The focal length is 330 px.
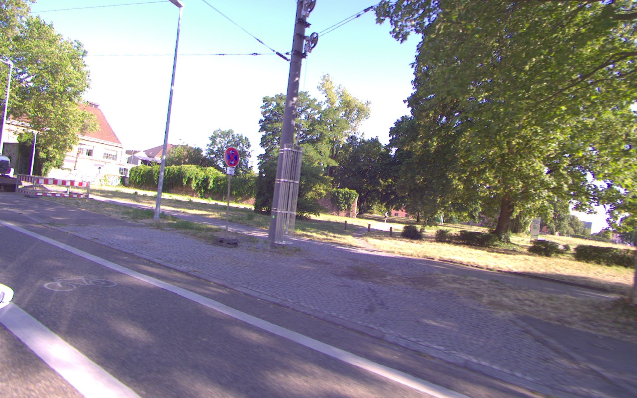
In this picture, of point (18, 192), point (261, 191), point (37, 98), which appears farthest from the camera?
point (37, 98)

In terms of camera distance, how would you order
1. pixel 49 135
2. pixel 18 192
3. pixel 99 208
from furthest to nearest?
pixel 49 135 → pixel 18 192 → pixel 99 208

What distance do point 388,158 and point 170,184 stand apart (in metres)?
34.9

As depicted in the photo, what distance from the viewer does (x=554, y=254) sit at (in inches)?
614

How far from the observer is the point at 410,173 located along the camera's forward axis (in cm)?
1684

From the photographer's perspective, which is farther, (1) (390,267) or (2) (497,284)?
(1) (390,267)

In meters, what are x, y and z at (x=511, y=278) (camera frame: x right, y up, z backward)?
(5.48, -1.96, -9.38)

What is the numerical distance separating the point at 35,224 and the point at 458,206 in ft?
151

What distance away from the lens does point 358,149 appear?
172 feet

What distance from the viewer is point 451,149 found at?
1444cm

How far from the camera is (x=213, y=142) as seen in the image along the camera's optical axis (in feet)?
194

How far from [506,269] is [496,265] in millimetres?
306

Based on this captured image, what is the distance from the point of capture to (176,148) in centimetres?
6138

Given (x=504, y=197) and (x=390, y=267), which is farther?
(x=504, y=197)

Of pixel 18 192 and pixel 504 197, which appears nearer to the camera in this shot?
pixel 504 197

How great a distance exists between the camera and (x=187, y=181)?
50.8m

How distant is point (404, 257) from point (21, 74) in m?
37.1

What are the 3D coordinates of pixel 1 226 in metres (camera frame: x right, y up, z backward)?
(-8.63, -0.48, -8.87)

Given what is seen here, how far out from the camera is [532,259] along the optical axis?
1313 centimetres

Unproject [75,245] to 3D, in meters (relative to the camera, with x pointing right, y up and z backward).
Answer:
(-5.76, -0.87, -7.73)

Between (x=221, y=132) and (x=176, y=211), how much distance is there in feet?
143

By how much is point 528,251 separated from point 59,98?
38720 millimetres

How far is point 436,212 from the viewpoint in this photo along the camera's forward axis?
47.7 ft
